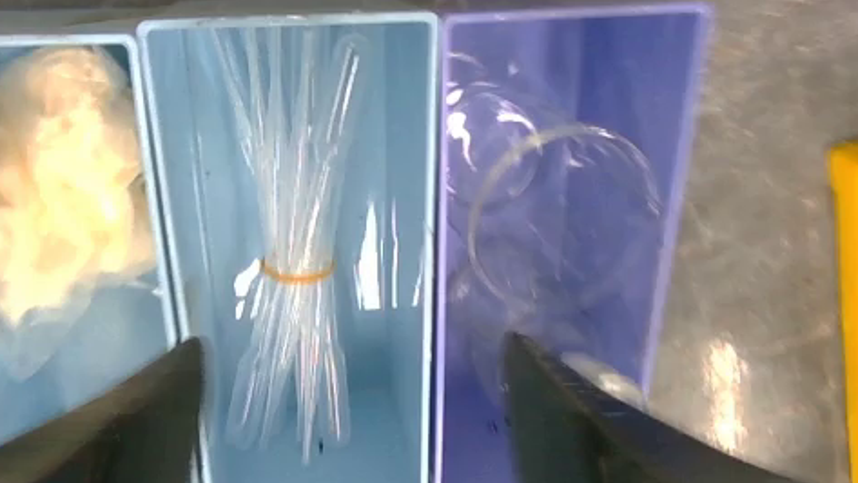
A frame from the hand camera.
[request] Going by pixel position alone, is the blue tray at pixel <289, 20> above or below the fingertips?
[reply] above
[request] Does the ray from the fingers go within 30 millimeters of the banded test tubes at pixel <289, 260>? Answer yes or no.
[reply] no
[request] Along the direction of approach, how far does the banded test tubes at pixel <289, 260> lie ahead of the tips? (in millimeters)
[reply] roughly 75 millimeters
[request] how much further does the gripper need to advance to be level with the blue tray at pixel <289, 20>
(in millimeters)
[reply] roughly 76 millimeters
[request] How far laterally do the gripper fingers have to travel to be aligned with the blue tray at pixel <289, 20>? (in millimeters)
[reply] left 16 millimeters
